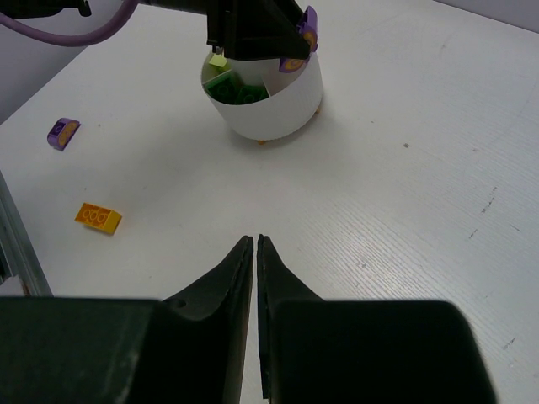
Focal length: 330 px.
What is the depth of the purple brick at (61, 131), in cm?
61.9
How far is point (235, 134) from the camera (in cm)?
49.2
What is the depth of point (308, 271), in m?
0.375
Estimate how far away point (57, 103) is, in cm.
68.2
